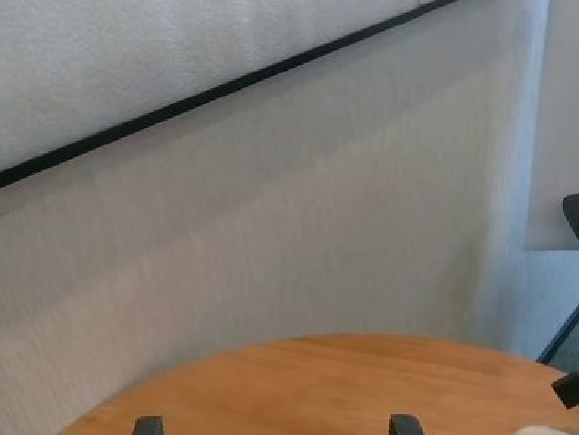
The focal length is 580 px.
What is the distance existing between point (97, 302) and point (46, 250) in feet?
0.24

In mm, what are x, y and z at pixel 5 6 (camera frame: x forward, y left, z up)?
(404, 201, 149)

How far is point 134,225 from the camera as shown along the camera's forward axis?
1.758 feet

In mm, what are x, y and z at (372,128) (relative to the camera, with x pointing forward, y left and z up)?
(800, -110, 118)

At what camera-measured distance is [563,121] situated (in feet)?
3.73

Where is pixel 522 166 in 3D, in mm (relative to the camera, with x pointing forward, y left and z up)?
(1224, -470, 100)

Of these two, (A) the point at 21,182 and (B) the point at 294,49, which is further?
(B) the point at 294,49

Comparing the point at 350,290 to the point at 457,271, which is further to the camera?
the point at 457,271

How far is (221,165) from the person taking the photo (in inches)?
23.82

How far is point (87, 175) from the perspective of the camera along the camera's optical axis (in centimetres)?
49.2

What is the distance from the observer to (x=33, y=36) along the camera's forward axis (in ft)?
1.38

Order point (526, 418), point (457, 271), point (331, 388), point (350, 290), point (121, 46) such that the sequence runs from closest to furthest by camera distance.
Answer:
1. point (526, 418)
2. point (121, 46)
3. point (331, 388)
4. point (350, 290)
5. point (457, 271)

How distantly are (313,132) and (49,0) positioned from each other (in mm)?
354

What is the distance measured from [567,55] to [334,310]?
666mm

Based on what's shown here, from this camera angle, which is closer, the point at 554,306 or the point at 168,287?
the point at 168,287

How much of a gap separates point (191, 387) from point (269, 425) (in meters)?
0.10

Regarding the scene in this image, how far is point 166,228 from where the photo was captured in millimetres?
566

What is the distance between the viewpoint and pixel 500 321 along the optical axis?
1303 mm

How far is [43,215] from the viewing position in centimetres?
46.6

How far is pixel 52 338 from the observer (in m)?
0.49

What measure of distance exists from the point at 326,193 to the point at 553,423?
39.3 cm

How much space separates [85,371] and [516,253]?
1.03 metres

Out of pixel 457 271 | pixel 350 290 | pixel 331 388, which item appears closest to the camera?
pixel 331 388
